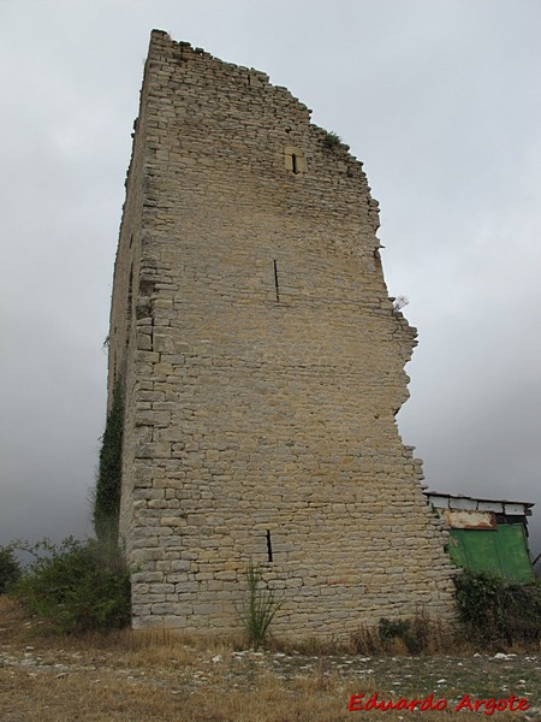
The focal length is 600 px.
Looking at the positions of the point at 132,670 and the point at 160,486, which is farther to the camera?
the point at 160,486

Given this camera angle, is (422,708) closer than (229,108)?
Yes

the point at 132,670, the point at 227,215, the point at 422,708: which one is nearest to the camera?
the point at 422,708

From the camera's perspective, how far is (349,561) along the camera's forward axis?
9.10 m

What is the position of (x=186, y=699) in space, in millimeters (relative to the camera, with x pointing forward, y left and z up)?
(5391, 753, -3051)

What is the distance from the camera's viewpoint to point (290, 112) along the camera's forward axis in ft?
40.4

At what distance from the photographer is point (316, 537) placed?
29.8 ft

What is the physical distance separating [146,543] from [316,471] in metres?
2.89

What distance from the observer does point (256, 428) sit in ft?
31.0

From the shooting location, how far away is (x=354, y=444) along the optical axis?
9.98m

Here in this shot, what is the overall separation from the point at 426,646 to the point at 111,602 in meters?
4.49

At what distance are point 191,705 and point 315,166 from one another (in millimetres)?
9983

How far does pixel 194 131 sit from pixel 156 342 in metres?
4.42

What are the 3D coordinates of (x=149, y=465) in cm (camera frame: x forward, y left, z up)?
(869, 176, -151)

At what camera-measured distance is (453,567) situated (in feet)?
32.0

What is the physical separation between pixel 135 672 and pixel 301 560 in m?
3.21

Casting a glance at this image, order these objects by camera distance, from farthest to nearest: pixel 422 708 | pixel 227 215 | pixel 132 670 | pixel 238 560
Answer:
pixel 227 215, pixel 238 560, pixel 132 670, pixel 422 708

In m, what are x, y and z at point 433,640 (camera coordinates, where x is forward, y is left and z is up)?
(8.70, -2.37, -4.07)

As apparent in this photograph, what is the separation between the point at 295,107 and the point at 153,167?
361 centimetres

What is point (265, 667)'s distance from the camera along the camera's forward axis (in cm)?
683

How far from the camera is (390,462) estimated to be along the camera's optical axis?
33.1 feet

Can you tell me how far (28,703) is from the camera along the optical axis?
509 centimetres

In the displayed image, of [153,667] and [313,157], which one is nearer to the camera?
[153,667]
